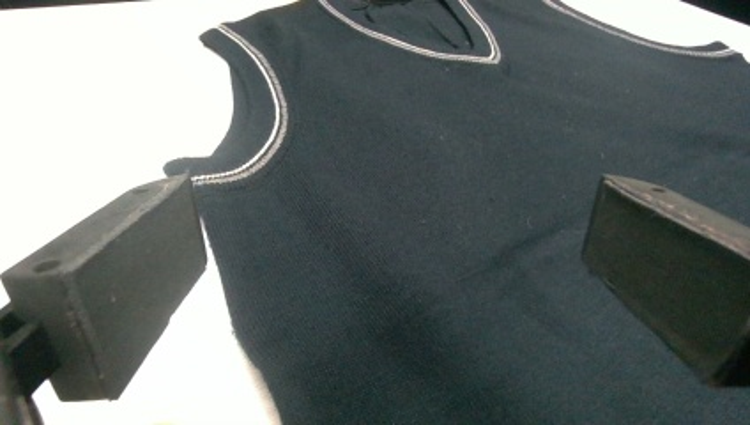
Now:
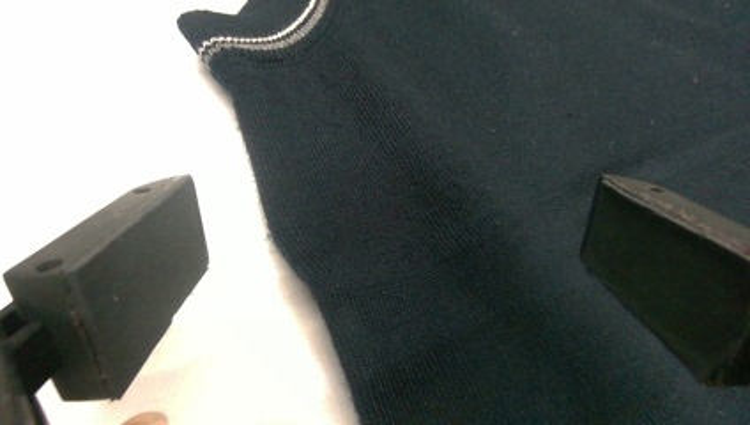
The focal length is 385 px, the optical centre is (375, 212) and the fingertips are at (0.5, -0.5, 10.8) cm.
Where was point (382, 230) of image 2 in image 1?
[328, 317]
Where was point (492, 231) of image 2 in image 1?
[415, 308]
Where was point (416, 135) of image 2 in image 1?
[355, 234]
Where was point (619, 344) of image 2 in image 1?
[532, 395]
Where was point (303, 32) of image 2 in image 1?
[263, 162]
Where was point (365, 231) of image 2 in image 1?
[312, 319]
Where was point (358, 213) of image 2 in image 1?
[307, 305]
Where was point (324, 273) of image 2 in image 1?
[273, 359]
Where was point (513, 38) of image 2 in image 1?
[441, 141]
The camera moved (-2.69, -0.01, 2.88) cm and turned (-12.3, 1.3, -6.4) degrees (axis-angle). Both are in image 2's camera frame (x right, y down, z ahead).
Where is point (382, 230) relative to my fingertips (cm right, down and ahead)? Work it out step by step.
Match in image 1: (328, 317)
Lens distortion: small
With the camera's turn undone = (328, 317) rotated by (12.3, -1.3, 6.4) degrees = (314, 226)
Parallax in x = 314 - 382 = -68 px
Pixels from centre = 314 - 375 = -61 px
Depth = (focal length * move right - pixels from centre * move ahead) / parallax = (385 * (-2.69) - (-61) * 2.88) / (-68) = (-1035.65 - (-175.68)) / (-68) = -859.97 / (-68) = 12.6 cm
Right of the camera = (x - centre x) * depth / focal length = (382 - 375) * 12.6 / 385 = 0.2 cm
Down from the camera = (y - centre y) * depth / focal length = (230 - 212) * 12.6 / 385 = 0.6 cm
Offset = (right, down, depth) - fingertips = (0.2, 0.6, 12.6) - (0.5, -0.5, 10.8) = (-0.3, 1.1, 1.8) cm
Would the fingertips close on that exact spot? no
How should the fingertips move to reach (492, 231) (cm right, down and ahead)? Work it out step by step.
Match in image 1: (415, 308)
Lens distortion: small
With the camera's turn undone = (415, 308) rotated by (12.3, -1.3, 6.4) degrees = (399, 227)
Parallax in x = 399 - 492 = -93 px
Pixels from centre = 399 - 375 = 24 px
Depth = (focal length * move right - pixels from centre * move ahead) / parallax = (385 * (-2.69) - 24 * 2.88) / (-93) = (-1035.65 - 69.12) / (-93) = -1104.77 / (-93) = 11.9 cm
Right of the camera = (x - centre x) * depth / focal length = (492 - 375) * 11.9 / 385 = 3.6 cm
Down from the camera = (y - centre y) * depth / focal length = (231 - 212) * 11.9 / 385 = 0.6 cm
Offset = (right, down, depth) - fingertips = (3.6, 0.6, 11.9) - (0.5, -0.5, 10.8) = (3.1, 1.1, 1.1) cm
Would the fingertips close on that exact spot? maybe
